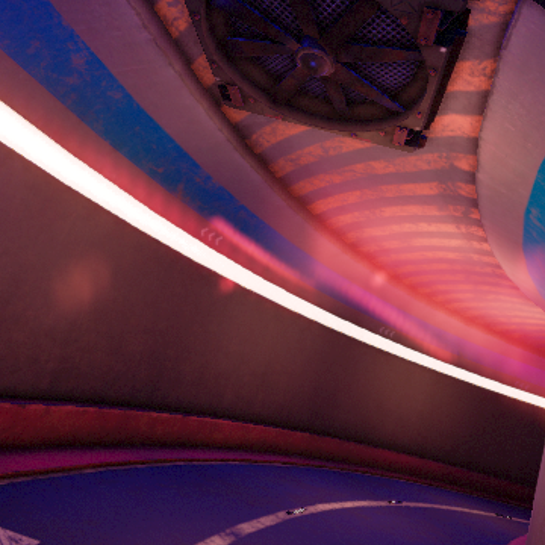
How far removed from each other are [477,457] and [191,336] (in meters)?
27.0

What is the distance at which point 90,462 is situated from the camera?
49.7 ft

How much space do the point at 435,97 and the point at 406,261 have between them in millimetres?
15953

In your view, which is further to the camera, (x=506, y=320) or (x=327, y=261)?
(x=506, y=320)

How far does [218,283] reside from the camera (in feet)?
73.7

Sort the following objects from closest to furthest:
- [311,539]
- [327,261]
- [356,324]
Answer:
1. [311,539]
2. [327,261]
3. [356,324]

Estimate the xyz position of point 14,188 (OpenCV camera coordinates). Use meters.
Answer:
(-6.68, -2.18, 13.38)

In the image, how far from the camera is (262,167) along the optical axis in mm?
18407

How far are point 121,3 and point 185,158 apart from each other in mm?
6267

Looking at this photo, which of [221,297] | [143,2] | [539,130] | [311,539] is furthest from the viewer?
[221,297]

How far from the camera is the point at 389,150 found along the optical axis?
50.5 ft

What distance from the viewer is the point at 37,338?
15157 millimetres

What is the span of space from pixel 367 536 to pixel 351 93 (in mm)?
14004

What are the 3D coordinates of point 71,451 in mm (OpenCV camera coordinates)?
(-6206, 5650, 15725)

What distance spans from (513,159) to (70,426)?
15334mm

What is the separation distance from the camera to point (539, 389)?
124 feet

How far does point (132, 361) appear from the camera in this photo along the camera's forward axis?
19.0m

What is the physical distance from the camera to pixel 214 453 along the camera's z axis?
847 inches

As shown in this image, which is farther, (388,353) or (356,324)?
(388,353)

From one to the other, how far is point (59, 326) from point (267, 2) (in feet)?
37.0

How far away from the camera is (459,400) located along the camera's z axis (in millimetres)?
36071

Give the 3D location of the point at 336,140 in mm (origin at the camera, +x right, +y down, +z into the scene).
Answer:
(2183, -4353, 15944)
